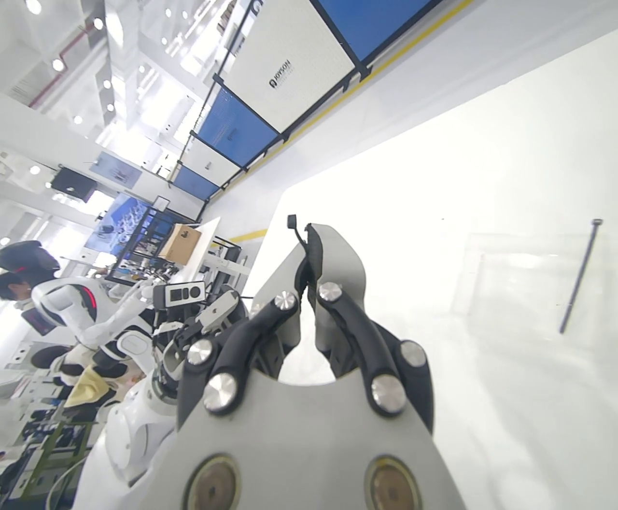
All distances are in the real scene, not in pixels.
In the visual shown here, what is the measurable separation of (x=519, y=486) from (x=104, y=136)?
20.354ft

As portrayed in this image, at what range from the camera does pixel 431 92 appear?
1.46m

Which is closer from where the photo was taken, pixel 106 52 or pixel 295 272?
pixel 295 272

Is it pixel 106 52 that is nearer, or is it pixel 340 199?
pixel 340 199

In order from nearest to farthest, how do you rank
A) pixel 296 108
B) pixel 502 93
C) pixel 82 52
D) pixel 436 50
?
pixel 502 93, pixel 436 50, pixel 296 108, pixel 82 52

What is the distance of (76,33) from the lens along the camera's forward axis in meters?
3.28

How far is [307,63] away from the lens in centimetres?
212.7

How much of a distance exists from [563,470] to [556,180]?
26.2 cm

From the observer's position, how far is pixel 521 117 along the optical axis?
0.951 feet

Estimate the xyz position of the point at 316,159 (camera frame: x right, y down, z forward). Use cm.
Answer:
(-9.9, -83.7, 225.9)

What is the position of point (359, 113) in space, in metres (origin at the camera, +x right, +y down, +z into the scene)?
(0.323, -1.176, 2.007)

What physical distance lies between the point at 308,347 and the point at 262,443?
1.252ft

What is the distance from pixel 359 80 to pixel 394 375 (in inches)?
109.16

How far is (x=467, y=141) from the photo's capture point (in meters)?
0.33

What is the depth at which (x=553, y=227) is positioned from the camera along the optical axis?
0.740ft

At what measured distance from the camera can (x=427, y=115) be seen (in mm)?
1408

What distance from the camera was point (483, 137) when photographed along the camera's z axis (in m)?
0.32
